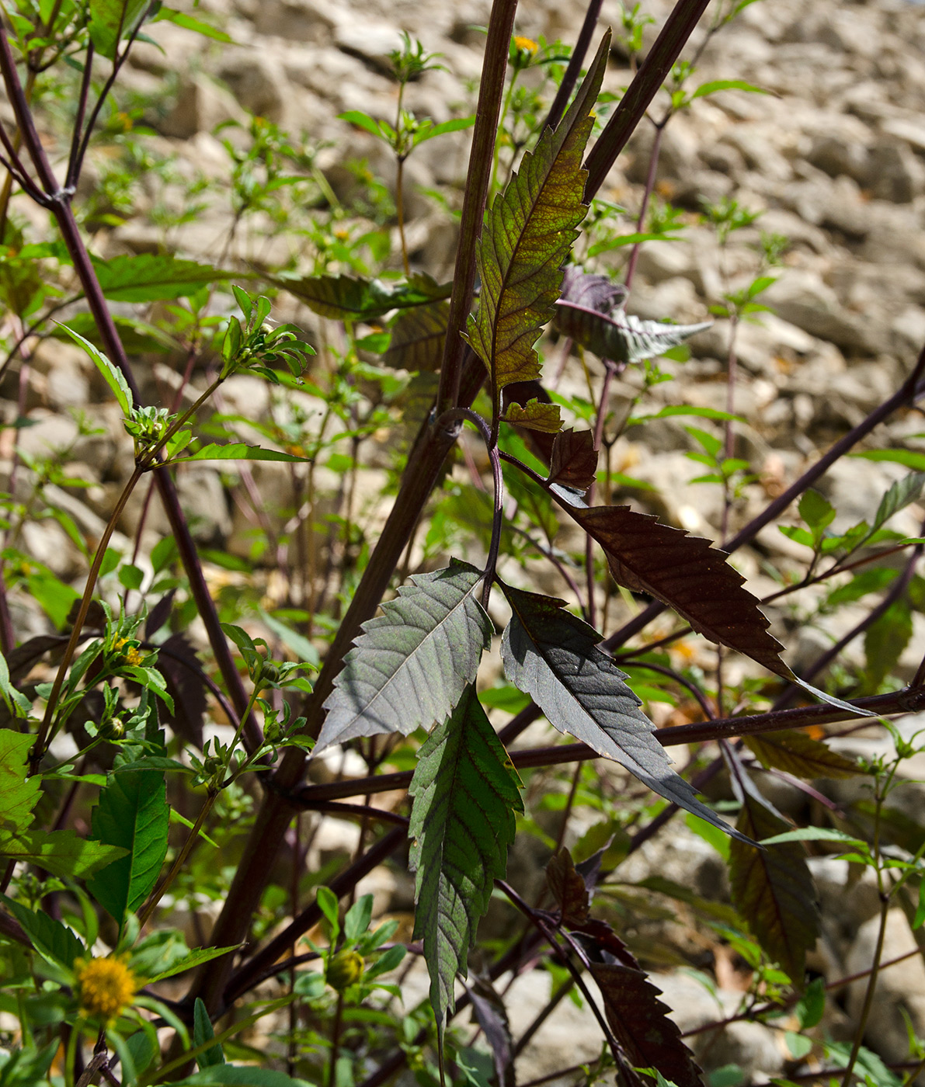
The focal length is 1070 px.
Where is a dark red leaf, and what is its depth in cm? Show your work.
Location: (682, 578)
Edges: (560, 502), (791, 671)
Size in pixels = √((791 - 560)² + (671 - 502)²) = 286 px
Physical size ≈ 6.3 cm
Depth = focal length × physical size / size in pixels = 1070 × 6.3 / 286 = 23.6 cm
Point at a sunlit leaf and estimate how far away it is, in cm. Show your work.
Location: (457, 838)
Edges: (441, 1024), (474, 688)
Size in pixels = √((474 - 441)² + (1024 - 688)²) = 338 px
Physical size ≈ 7.2 cm
Depth = focal length × physical size / size in pixels = 1070 × 7.2 / 338 = 22.8 cm
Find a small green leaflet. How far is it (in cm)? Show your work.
Location: (533, 241)
Edges: (497, 397), (608, 32)
Size in pixels = √((608 - 497)² + (397 - 32)²) = 382 px
Physical size ≈ 8.0 cm
Depth = focal length × physical size / size in pixels = 1070 × 8.0 / 382 = 22.4 cm
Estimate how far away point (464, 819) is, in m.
0.228
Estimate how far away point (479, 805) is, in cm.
22.8
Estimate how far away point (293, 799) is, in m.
0.290
